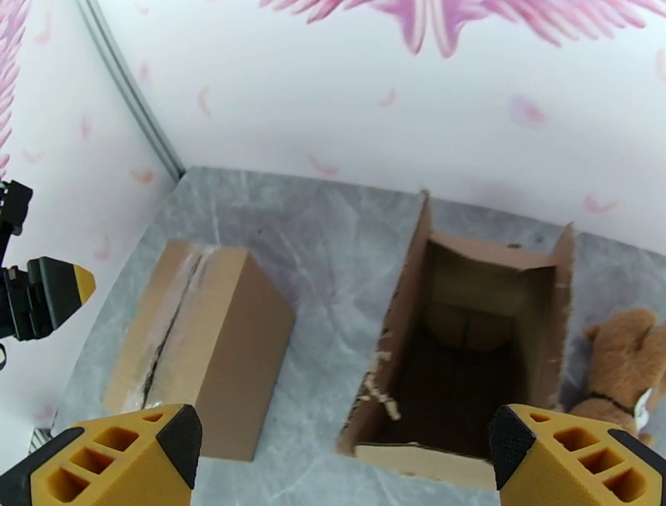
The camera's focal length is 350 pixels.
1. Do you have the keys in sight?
no
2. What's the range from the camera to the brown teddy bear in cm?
28.0 centimetres
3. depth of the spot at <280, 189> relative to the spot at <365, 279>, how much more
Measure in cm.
13.6 centimetres
